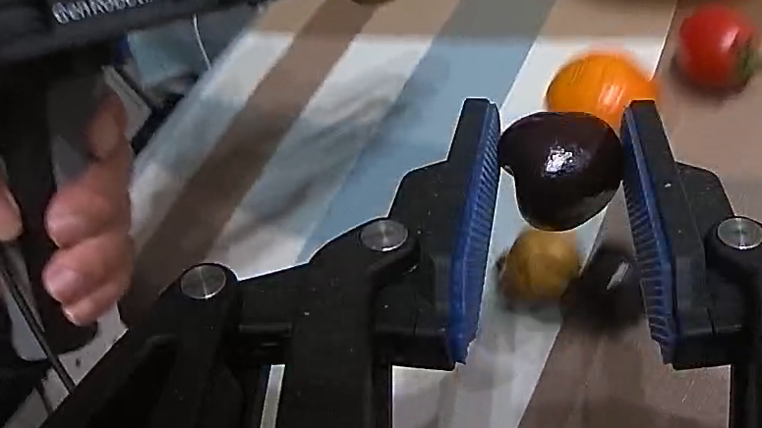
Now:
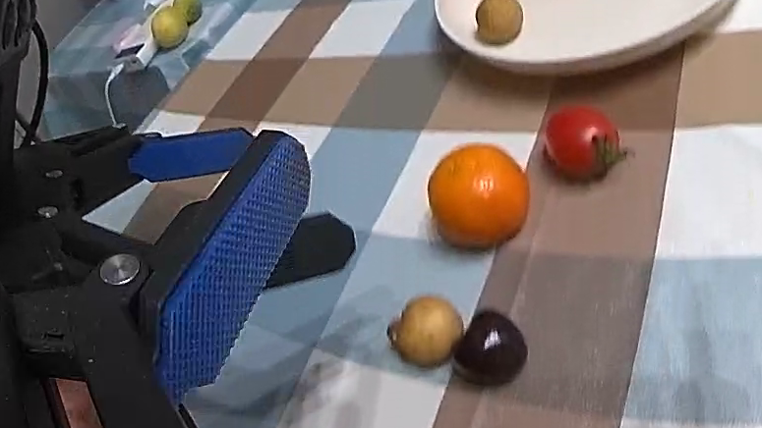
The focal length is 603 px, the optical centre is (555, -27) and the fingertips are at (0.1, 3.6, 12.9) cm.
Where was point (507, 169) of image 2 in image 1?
[634, 79]
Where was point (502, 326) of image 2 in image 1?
[627, 260]
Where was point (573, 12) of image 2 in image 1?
out of view
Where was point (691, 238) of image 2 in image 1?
out of view
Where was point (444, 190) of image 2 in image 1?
[565, 102]
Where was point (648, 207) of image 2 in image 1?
out of view
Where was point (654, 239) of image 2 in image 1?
out of view
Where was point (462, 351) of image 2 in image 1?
[581, 290]
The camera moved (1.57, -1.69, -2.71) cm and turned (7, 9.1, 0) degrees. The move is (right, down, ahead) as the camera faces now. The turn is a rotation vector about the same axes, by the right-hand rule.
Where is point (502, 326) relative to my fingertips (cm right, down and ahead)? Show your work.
Match in image 1: (627, 260)
Lens distortion: too large to triangulate
Depth by eye ≈ 18.1 cm
Right of the camera ≈ -1.8 cm
Down from the camera ≈ 12.2 cm
Offset = (right, down, depth) - fingertips = (-1.8, 12.2, 18.1) - (0.1, 3.6, 12.9) = (-1.9, 8.6, 5.2) cm
Would closing now pinch that exact spot? no
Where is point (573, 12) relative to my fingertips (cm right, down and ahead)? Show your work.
Match in image 1: out of view, so can't triangulate
Depth by eye ≈ 35.5 cm
Right of the camera = (x - centre x) · depth / focal length = (573 - 555) · 35.5 / 603 = 1.1 cm
Down from the camera = (y - centre y) · depth / focal length = (12 - (-27)) · 35.5 / 603 = 2.3 cm
Offset = (right, down, depth) - fingertips = (1.1, 2.3, 35.5) - (0.1, 3.6, 12.9) = (1.0, -1.3, 22.6) cm
Would closing now pinch that exact spot? no
